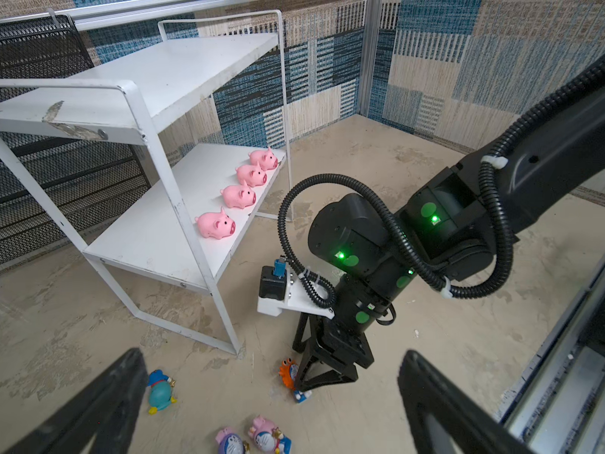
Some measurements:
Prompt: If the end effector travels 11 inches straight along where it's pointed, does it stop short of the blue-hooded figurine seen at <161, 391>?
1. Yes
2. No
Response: 2

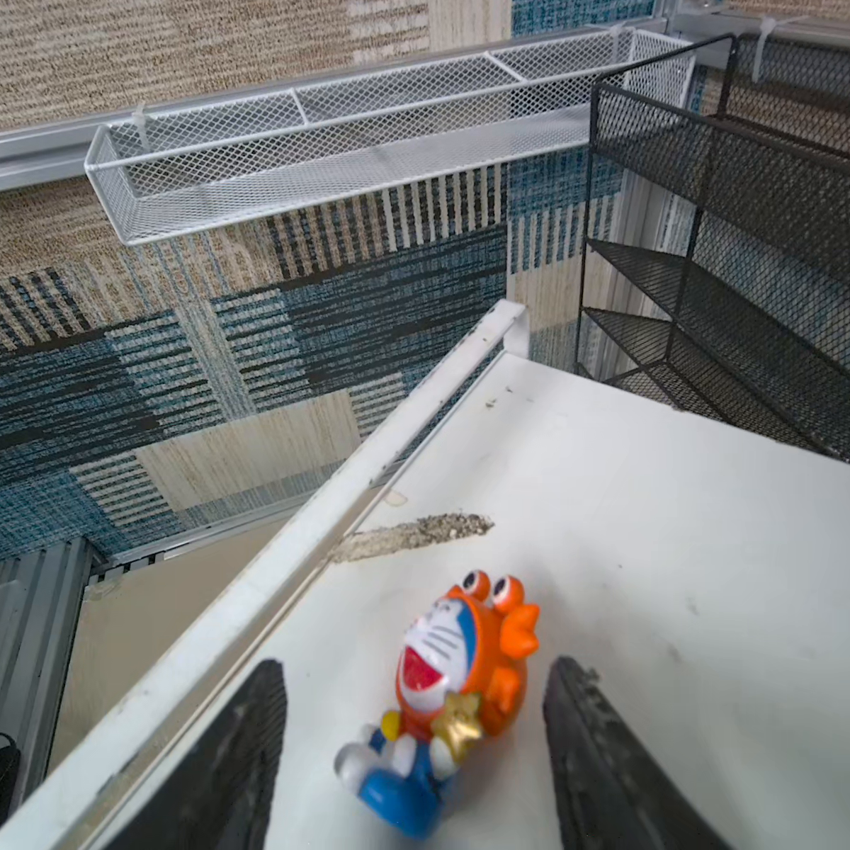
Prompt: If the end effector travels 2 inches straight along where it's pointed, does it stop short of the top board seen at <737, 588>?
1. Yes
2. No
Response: 2

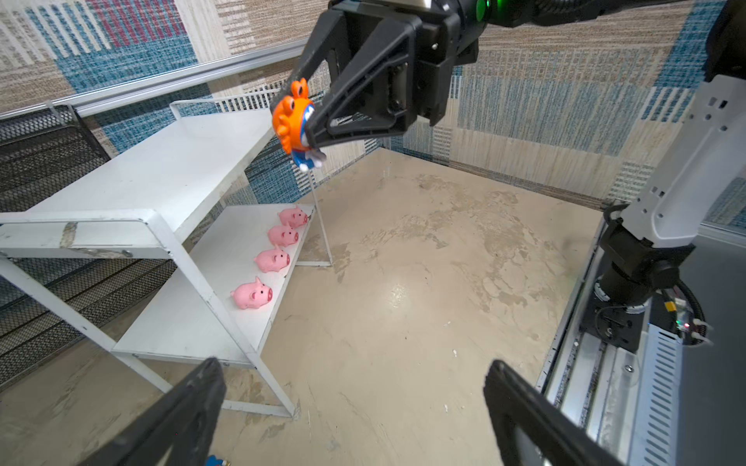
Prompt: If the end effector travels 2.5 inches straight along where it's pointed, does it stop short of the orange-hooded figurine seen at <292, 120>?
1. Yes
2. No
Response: 1

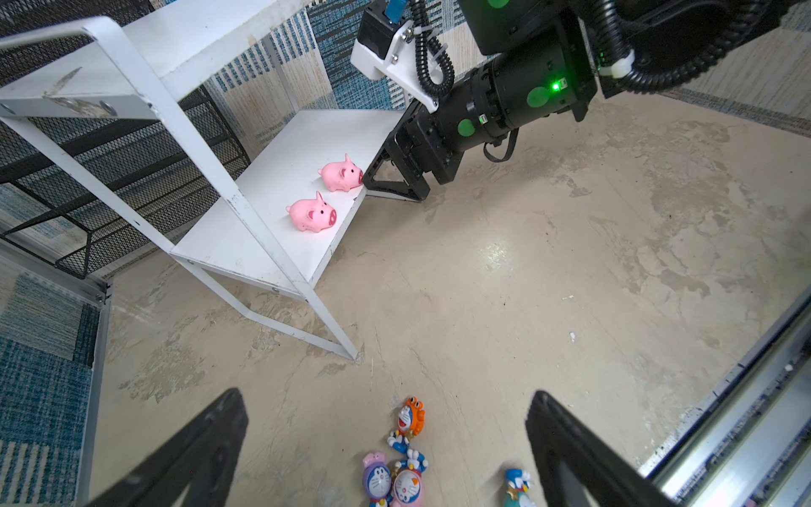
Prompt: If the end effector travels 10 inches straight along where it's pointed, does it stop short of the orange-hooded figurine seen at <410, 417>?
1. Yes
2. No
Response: 2

